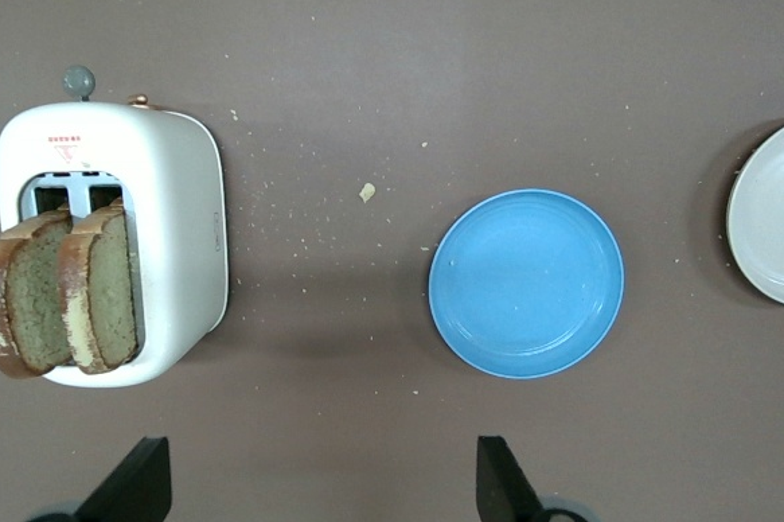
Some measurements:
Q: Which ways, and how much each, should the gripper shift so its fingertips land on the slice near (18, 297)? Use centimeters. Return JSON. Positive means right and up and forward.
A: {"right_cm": -20.8, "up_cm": 1.7, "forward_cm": 16.9}
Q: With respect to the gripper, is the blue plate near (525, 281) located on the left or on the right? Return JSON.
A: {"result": "right"}
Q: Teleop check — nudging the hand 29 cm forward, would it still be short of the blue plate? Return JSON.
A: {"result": true}
